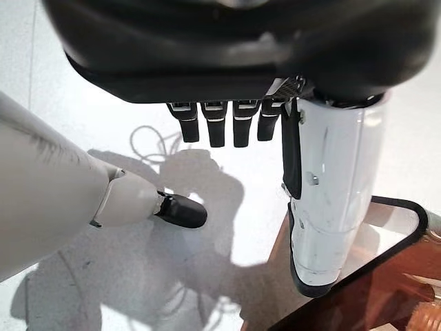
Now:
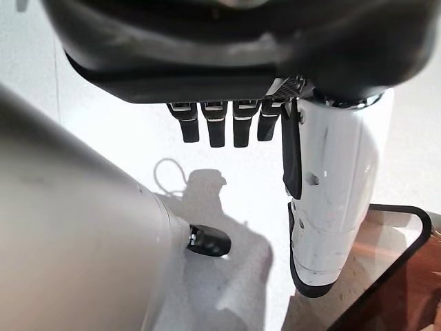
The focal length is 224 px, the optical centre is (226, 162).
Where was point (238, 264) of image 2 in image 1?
[209, 239]
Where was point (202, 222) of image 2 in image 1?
[179, 192]
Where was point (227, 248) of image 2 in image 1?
[202, 221]
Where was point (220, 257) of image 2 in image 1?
[193, 229]
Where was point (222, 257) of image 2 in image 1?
[195, 229]
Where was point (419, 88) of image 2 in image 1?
[425, 92]
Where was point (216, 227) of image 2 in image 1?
[193, 198]
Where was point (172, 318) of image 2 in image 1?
[131, 284]
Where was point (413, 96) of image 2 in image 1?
[417, 98]
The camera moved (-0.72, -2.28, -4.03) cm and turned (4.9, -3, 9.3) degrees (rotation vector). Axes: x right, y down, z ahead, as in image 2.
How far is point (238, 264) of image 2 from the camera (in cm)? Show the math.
In image 1: (209, 239)
Lens distortion: small
Corrected for the turn = (209, 239) rotated by (-4.9, 3, -9.3) degrees = (235, 262)
Shift in x = 235 - 238 = -3 px, too small to triangulate
Depth ~ 52.6 cm
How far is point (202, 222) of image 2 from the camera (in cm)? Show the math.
In image 1: (179, 192)
Lens distortion: small
Corrected for the turn = (179, 192) rotated by (-4.9, 3, -9.3) degrees = (197, 218)
Shift in x = 197 - 202 = -5 px, too small to triangulate
Depth ~ 54.8 cm
